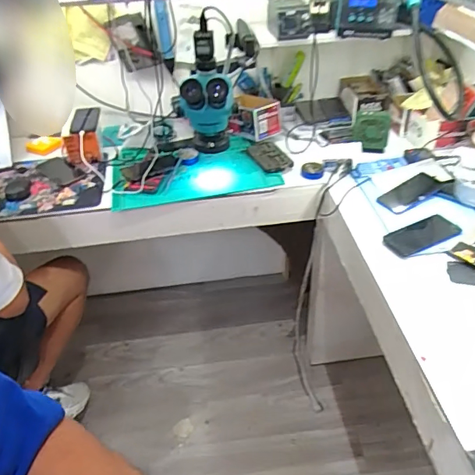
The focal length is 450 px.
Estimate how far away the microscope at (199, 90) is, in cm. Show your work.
Edge pixels: (212, 31), (198, 151)
True span across the line of sight ≈ 27.1 cm
Span in the image = √((212 - 198)² + (151 - 31)²) = 121 px
Distance from the camera = focal length × true span / span in the image = 450 × 27.1 / 121 = 100.8 cm
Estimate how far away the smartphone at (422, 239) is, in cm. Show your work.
Edge pixels: (388, 249), (452, 223)
True span across the line of sight ≈ 15.1 cm
Span in the image = √((452 - 388)² + (249 - 223)²) = 69 px
Distance from the camera = focal length × true span / span in the image = 450 × 15.1 / 69 = 98.5 cm
